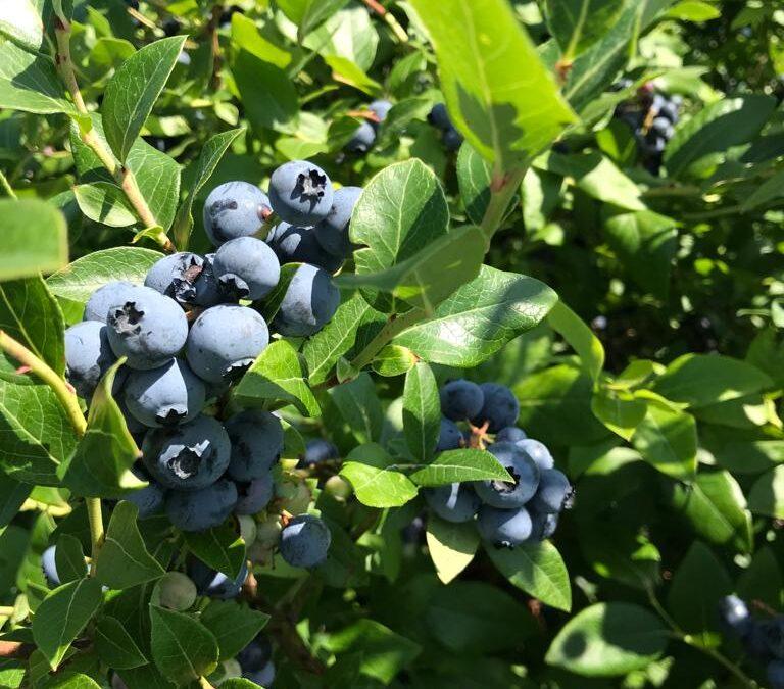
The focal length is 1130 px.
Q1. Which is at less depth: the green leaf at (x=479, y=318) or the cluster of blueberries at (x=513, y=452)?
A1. The green leaf

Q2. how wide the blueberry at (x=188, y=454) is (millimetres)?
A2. ~16 mm

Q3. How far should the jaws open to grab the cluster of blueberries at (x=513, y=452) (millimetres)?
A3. ~42 mm

